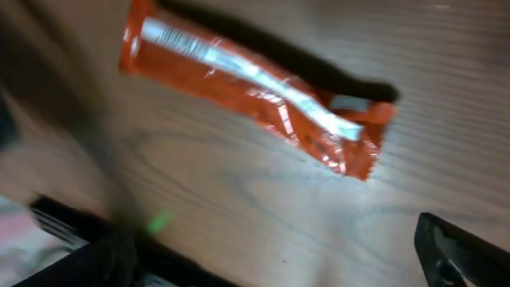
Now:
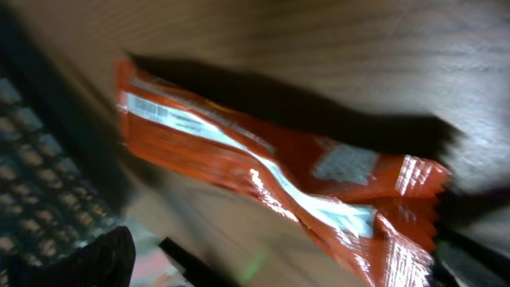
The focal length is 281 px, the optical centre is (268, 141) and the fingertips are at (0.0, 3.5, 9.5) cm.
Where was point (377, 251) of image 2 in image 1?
[357, 151]
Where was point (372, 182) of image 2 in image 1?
[366, 113]
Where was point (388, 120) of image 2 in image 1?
[365, 84]
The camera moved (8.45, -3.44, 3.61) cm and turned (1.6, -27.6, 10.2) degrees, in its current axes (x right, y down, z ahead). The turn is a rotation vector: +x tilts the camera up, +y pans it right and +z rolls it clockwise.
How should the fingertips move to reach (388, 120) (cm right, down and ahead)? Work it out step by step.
In image 1: (365, 84)
Lens distortion: small
Corrected for the turn = (365, 84) rotated by (-1.6, 27.6, -10.2) degrees = (545, 36)
Parallax in x = 545 - 388 = 157 px
Pixels from centre = 545 - 268 = 277 px
Depth = (focal length * move right - pixels from centre * move ahead) / parallax = (281 * 8.45 - 277 * 3.61) / 157 = (2374.45 - 999.97) / 157 = 1374.48 / 157 = 8.8 cm
Right of the camera = (x - centre x) * depth / focal length = (388 - 268) * 8.8 / 281 = 3.8 cm
Down from the camera = (y - centre y) * depth / focal length = (120 - 141) * 8.8 / 281 = -0.7 cm
From the fingertips = (right, down, depth) - fingertips = (3.8, -0.7, 8.8) - (0.0, 3.5, 9.5) = (3.8, -4.2, -0.7) cm
Is that point where the fingertips would close? no
